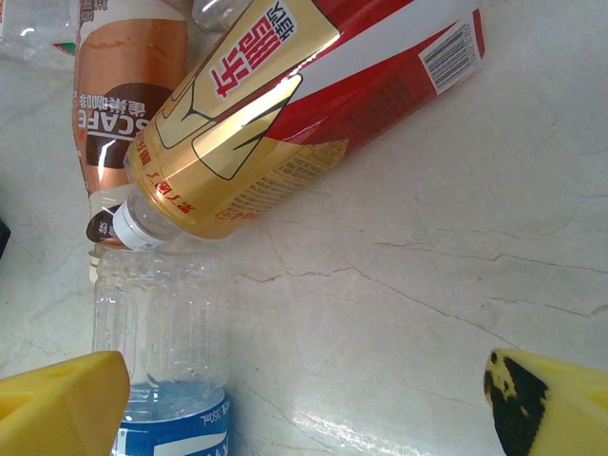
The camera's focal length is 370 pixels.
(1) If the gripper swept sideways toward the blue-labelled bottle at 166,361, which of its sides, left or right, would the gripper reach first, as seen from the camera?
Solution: right
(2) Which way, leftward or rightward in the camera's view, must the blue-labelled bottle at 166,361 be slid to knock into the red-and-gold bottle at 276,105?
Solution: rightward
